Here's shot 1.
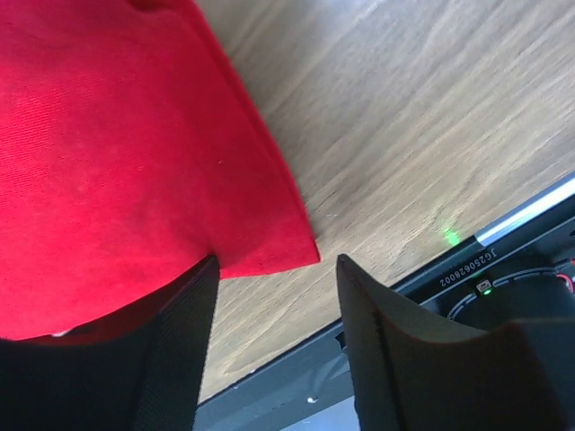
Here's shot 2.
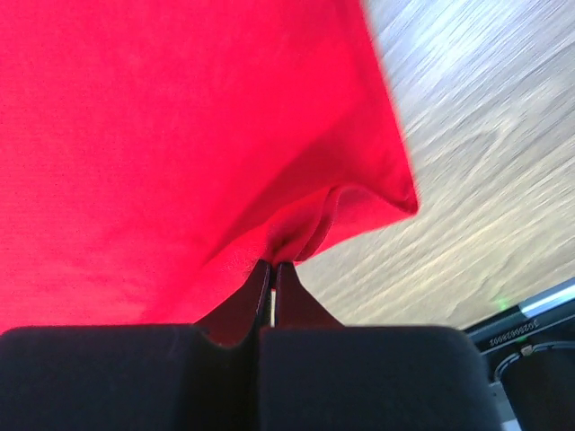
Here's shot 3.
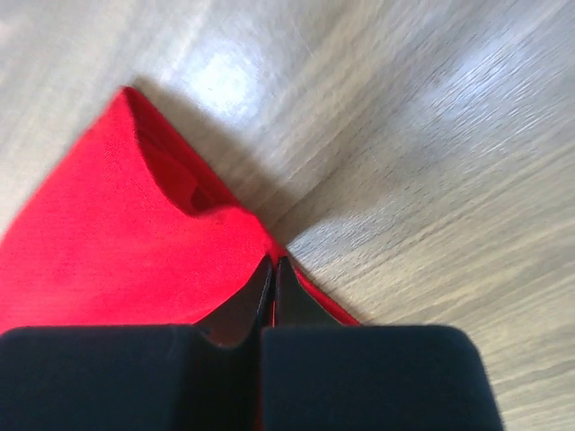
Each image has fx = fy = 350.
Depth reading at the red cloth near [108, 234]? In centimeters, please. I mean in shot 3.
About 16.7 cm.
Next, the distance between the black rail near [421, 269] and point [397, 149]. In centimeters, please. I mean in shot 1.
That's roughly 9.2 cm.
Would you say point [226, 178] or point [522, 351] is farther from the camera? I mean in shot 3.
Farther: point [522, 351]
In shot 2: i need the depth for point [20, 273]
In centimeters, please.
The camera is 23.5 cm from point [20, 273].
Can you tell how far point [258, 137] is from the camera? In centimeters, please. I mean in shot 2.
16.9 cm.
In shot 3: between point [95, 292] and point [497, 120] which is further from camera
That's point [95, 292].
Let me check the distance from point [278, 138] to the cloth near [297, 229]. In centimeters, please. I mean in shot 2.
It comes to 4.8 cm.
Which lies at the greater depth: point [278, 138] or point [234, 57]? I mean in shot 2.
Point [278, 138].
